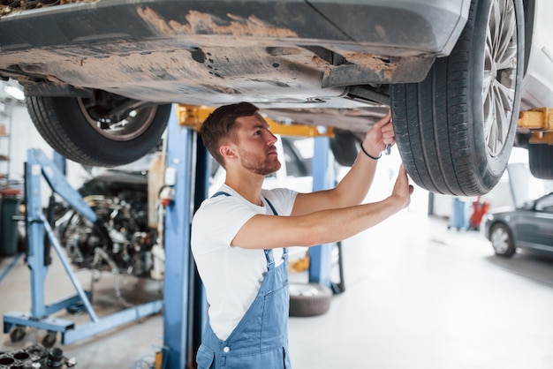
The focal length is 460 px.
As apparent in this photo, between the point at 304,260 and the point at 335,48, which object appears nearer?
the point at 335,48

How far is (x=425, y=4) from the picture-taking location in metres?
0.86

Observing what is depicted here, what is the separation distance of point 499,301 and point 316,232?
14.6ft

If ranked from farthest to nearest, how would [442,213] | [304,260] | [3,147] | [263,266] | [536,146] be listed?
[442,213], [3,147], [304,260], [536,146], [263,266]

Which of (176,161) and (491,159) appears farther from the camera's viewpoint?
(176,161)

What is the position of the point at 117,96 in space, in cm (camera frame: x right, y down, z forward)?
(-76, -42, 221)

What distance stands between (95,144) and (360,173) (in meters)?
1.24

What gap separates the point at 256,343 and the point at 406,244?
720cm

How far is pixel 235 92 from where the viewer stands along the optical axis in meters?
1.68

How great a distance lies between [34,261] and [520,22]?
351 centimetres

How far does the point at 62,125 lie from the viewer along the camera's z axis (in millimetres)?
2020

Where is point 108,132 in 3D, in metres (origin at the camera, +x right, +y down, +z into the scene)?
(-0.83, -0.26, 2.28)

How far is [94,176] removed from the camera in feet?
18.0

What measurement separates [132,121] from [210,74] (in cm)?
123

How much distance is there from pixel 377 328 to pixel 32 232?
2.96 metres

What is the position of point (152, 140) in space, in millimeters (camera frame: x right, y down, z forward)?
(-673, -237, 2504)

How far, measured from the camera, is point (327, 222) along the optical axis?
1.38 metres

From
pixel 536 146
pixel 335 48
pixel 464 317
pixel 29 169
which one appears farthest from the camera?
pixel 464 317

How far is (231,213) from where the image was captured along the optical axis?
1.52 metres

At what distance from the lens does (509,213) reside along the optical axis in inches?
287

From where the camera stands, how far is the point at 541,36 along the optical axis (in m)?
1.82

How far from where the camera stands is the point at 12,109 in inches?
421

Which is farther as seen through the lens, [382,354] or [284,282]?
[382,354]
